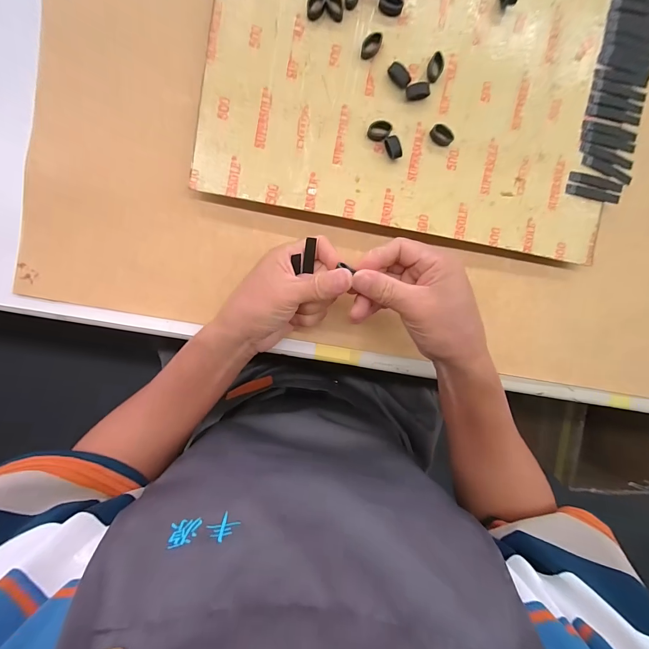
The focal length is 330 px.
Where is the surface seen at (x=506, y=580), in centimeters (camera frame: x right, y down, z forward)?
(11.1, 15.6, 19.9)

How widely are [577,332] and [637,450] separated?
0.851m

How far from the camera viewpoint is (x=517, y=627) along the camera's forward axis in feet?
0.563

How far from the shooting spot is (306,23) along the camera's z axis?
291 millimetres

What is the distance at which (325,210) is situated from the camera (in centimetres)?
30.6

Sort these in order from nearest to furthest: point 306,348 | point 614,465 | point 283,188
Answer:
point 283,188 < point 306,348 < point 614,465

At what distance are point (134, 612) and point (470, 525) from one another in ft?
0.694

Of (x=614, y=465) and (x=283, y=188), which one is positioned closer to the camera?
(x=283, y=188)

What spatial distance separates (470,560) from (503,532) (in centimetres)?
10.7

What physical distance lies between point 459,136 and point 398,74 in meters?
0.079

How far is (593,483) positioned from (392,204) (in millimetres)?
1143

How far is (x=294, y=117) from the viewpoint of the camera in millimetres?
298

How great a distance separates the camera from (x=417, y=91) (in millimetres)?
296

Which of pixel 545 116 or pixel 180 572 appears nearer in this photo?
pixel 180 572

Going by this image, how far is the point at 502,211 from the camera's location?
1.045 feet

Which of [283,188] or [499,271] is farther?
[499,271]

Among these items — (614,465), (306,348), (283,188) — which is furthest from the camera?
(614,465)

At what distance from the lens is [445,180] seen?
1.030ft

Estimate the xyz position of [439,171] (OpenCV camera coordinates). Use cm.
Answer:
(10.9, -14.6, 31.3)

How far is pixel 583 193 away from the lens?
32.5cm

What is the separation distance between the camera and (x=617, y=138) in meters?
0.325

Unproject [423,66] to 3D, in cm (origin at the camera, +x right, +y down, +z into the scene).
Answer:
(9.1, -23.6, 30.0)

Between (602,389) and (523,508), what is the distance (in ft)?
0.550
